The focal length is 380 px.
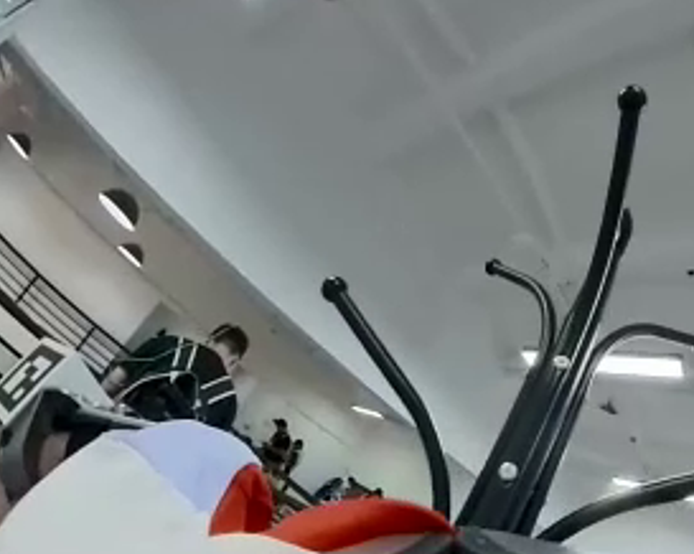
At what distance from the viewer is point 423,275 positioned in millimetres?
3954

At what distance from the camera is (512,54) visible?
2.24 meters

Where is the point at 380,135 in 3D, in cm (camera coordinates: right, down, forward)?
(25.3, -124.3, 339.4)

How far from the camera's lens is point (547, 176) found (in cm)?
257.5

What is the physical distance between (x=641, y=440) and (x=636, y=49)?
4181 millimetres

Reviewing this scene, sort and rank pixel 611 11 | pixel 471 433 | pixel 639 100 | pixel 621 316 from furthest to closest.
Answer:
1. pixel 471 433
2. pixel 621 316
3. pixel 611 11
4. pixel 639 100

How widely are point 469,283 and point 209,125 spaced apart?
2753mm

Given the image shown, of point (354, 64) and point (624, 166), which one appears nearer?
point (624, 166)

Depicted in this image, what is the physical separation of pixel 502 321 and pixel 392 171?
6.294 feet

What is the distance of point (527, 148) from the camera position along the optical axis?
2573mm

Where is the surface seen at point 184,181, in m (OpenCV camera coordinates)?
(-1.211, -0.711, 2.923)

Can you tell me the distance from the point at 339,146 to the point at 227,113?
100.2 cm

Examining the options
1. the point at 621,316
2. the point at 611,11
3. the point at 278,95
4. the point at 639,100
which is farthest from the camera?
the point at 278,95

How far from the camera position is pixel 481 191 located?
3.07m

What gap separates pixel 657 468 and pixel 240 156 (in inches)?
229.36

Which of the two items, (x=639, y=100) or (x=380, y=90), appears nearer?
(x=639, y=100)

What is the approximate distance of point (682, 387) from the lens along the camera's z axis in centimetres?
254.1

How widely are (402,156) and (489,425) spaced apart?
10.484 feet

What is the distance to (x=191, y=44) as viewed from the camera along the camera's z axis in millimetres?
2976

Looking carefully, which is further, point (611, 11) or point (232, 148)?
point (232, 148)

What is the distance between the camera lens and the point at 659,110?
68.57 inches

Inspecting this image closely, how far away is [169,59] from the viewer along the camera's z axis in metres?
2.95

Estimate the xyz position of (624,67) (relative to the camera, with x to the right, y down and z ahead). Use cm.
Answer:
(149.4, -130.6, 176.9)
